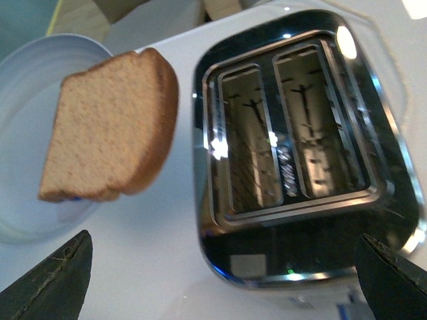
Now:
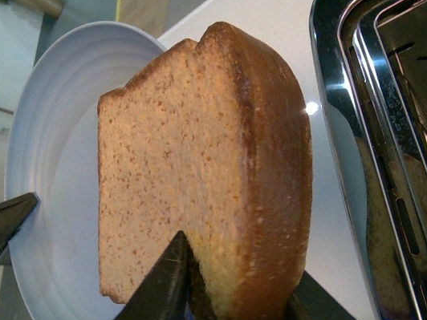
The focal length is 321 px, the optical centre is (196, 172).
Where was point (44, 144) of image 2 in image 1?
[2, 106]
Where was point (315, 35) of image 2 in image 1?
[194, 79]
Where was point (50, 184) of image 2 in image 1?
[0, 136]
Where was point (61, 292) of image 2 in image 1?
out of view
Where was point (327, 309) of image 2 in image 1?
on the gripper
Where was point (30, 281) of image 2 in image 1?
out of view
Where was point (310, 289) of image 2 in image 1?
on the gripper
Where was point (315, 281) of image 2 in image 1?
on the gripper
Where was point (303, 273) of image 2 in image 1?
on the gripper
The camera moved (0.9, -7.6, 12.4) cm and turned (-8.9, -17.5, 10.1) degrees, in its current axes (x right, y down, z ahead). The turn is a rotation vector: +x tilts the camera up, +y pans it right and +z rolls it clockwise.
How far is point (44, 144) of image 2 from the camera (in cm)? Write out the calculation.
Match in image 1: (2, 106)
Lens distortion: small
Without the rotation = (2, 106) rotated by (8.9, 17.5, -10.1) degrees = (102, 88)
Disparity in x = 102 - 44 = 58 px
Pixels from centre = 102 - 196 = -94 px
Depth = (focal length * move right - pixels from centre * move ahead) / disparity = (321 * 0.9 - (-94) * 12.4) / 58 = (288.9 - (-1165.6)) / 58 = 1454.5 / 58 = 25.1 cm
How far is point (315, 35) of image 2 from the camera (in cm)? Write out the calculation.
Match in image 1: (194, 79)
Lens distortion: small
Without the rotation = (194, 79) rotated by (8.9, 17.5, -10.1) degrees = (274, 10)
Disparity in x = 274 - 315 = -41 px
Pixels from centre = 274 - 196 = 78 px
Depth = (focal length * move right - pixels from centre * move ahead) / disparity = (321 * 0.9 - 78 * 12.4) / (-41) = (288.9 - 967.2) / (-41) = -678.3 / (-41) = 16.5 cm
